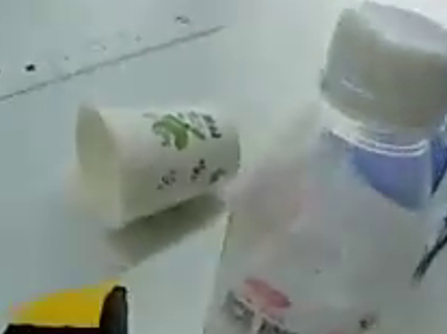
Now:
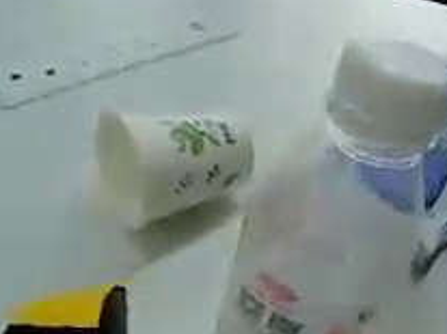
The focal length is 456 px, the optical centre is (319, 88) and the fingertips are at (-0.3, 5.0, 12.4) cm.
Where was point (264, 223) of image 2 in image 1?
[251, 219]
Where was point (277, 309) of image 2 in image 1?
[268, 316]
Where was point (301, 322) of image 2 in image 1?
[295, 331]
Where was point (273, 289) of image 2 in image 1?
[263, 295]
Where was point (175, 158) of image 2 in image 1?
[159, 153]
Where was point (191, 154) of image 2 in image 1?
[175, 148]
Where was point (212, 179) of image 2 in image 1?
[197, 176]
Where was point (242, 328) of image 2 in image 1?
out of view
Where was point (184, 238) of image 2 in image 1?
[170, 237]
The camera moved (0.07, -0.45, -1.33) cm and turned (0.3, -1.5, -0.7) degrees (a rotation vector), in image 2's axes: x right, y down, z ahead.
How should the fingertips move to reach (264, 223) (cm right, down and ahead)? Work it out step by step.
Same point in image 1: (251, 219)
Lens distortion: small
Without the rotation = (251, 219) rotated by (-0.3, 1.5, 0.7) degrees = (261, 220)
Parallax in x = 261 − 264 = -3 px, too small to triangulate
Depth ≈ 13.2 cm
Right of the camera = (x − centre x) × depth ÷ focal length = (264 − 319) × 13.2 ÷ 456 = -1.6 cm
Down from the camera = (y − centre y) × depth ÷ focal length = (223 − 88) × 13.2 ÷ 456 = 3.9 cm
From the fingertips = (right, down, depth) − fingertips = (-1.6, 3.9, 13.2) − (-0.3, 5.0, 12.4) = (-1.3, -1.1, 0.8) cm
Would closing now pinch that exact spot? maybe
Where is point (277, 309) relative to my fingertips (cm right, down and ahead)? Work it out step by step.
Same point in image 1: (268, 316)
Lens distortion: too large to triangulate
Depth ≈ 13.2 cm
Right of the camera ≈ -1.3 cm
Down from the camera ≈ 7.0 cm
From the fingertips = (right, down, depth) − fingertips = (-1.3, 7.0, 13.2) − (-0.3, 5.0, 12.4) = (-1.0, 2.0, 0.8) cm
Would closing now pinch that exact spot? no
